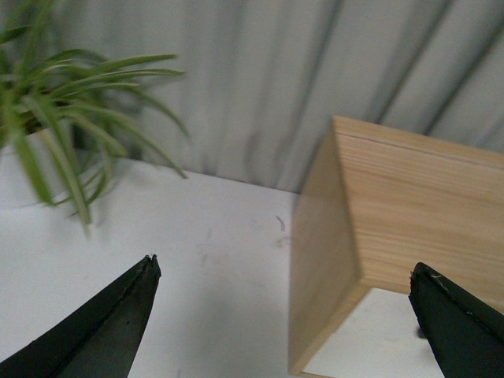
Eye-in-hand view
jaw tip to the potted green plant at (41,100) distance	15 inches
